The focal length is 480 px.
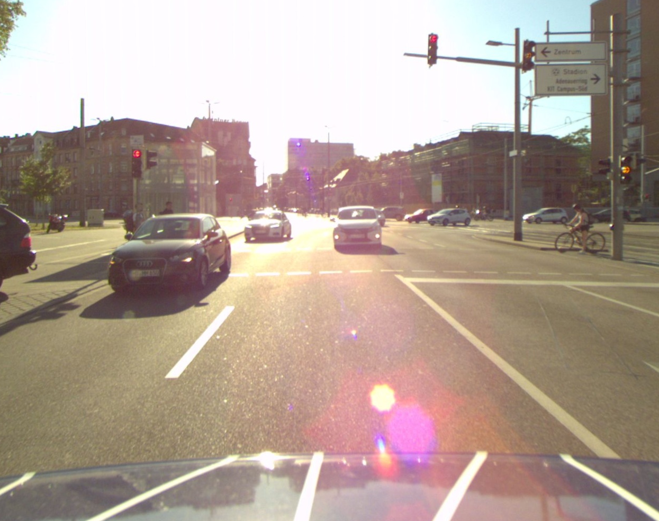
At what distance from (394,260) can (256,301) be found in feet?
20.3

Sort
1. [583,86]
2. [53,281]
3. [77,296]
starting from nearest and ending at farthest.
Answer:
[77,296]
[53,281]
[583,86]

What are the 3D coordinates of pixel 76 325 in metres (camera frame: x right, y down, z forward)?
(-3.69, 0.92, 7.07)

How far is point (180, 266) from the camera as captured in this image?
854 cm

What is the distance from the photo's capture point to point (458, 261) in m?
13.6

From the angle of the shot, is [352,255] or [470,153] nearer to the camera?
[352,255]

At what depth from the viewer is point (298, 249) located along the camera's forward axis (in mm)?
17818

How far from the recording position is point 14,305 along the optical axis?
8.50 meters

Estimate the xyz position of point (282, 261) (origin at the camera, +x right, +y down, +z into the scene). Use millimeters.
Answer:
(-1382, -19, 14217)

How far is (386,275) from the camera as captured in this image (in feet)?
35.5

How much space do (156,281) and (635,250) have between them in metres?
17.5

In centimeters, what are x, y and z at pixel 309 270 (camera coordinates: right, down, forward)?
(-50, 21, 1215)

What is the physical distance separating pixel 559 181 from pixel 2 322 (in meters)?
85.3

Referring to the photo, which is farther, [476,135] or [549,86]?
[476,135]

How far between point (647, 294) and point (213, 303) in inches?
314

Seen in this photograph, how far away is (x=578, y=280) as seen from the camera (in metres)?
10.7

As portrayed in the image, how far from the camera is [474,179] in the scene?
75.5m

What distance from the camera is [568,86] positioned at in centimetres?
1316

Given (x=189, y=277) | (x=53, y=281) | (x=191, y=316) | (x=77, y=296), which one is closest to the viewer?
(x=191, y=316)

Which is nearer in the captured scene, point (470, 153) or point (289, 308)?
point (289, 308)

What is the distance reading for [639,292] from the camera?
9479 mm

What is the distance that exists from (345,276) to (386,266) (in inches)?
80.3

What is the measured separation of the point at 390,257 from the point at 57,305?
8.93 m
